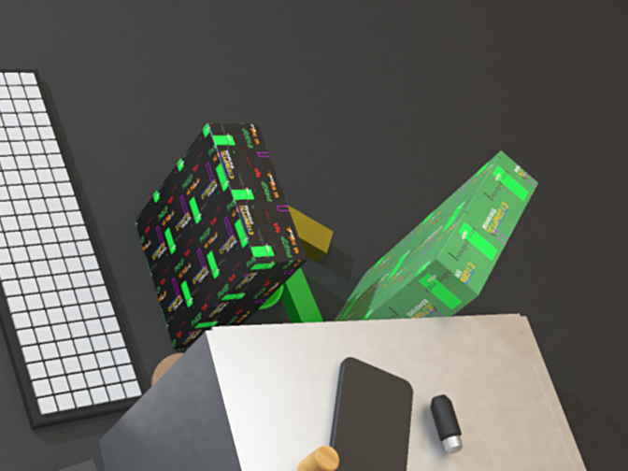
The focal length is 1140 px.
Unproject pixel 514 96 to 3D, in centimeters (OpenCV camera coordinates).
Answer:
(32.4, -22.4, 184.4)

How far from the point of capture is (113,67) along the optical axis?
1.439 m

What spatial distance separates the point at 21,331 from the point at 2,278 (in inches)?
2.42

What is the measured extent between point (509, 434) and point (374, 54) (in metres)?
0.775

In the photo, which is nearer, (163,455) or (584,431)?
(163,455)

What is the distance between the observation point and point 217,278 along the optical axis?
46.73 inches

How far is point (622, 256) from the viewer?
1.773 m

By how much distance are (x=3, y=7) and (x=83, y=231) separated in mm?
328

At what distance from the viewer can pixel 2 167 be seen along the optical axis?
4.130 feet

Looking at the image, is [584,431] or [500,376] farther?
[584,431]

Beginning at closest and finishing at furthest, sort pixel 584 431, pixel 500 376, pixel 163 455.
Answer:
pixel 163 455 < pixel 500 376 < pixel 584 431

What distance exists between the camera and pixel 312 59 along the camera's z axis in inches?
64.54

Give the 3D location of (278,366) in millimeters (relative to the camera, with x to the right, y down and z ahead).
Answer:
(-31, 116, 1005)

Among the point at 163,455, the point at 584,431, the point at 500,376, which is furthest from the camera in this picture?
the point at 584,431

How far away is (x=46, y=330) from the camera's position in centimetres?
118.4

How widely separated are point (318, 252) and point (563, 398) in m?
0.405

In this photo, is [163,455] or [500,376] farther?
[500,376]

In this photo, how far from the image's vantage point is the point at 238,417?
957 mm

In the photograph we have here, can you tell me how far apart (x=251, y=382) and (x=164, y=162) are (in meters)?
0.490

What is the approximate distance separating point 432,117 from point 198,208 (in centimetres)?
60.0

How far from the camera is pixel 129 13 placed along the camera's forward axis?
4.925 feet

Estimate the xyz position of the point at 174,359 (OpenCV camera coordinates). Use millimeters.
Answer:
(-154, 137, 1260)

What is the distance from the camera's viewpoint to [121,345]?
1.220 metres
